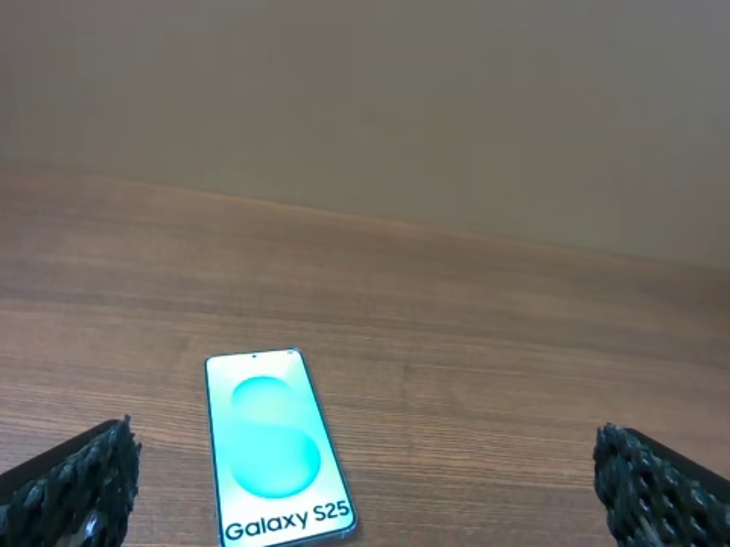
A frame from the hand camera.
Depth-wise, along the approach, the phone at (286, 506) lies in front of the fingers by 10.8 cm.
The end effector points straight at the phone at (286, 506) after shifting 4.7 cm left and 15.2 cm down.
